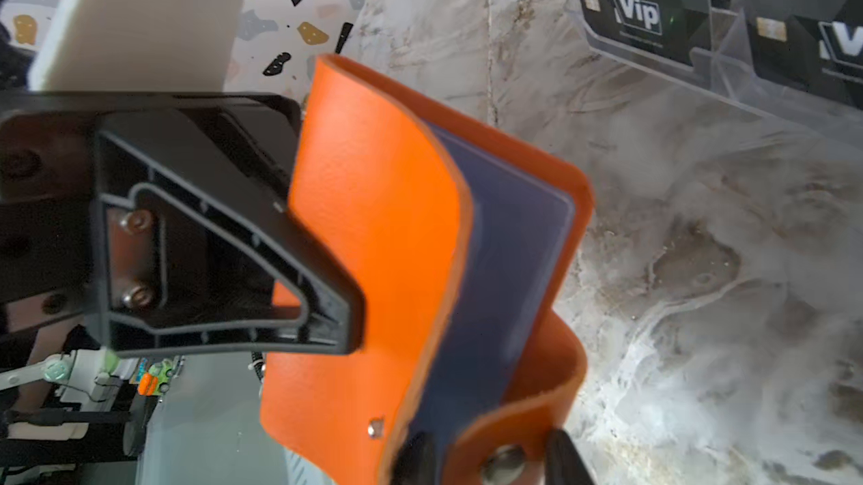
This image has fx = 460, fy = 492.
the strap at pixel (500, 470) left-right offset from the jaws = 0.3 cm to the right
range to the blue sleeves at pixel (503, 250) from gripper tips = 4.0 cm
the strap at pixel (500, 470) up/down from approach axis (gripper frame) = 0.3 cm down
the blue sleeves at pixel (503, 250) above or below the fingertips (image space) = above
